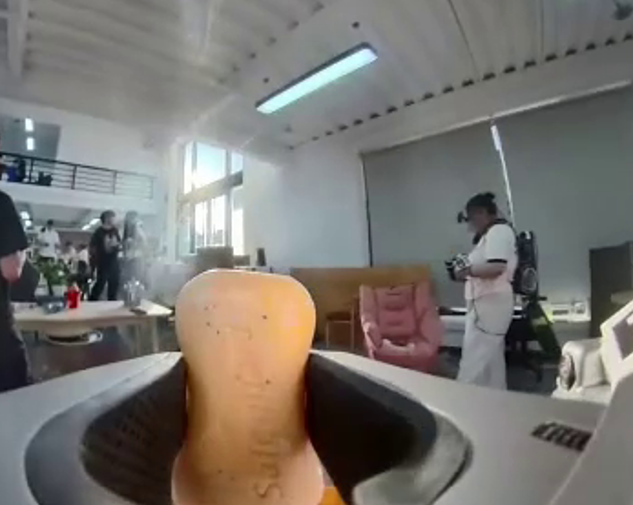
range to pixel (44, 84) (centimeters) ... 162
range to pixel (307, 148) (centimeters) ... 480
range to pixel (497, 172) (centimeters) ... 344
range to pixel (342, 141) (centimeters) ... 444
range to pixel (393, 121) (centimeters) ... 392
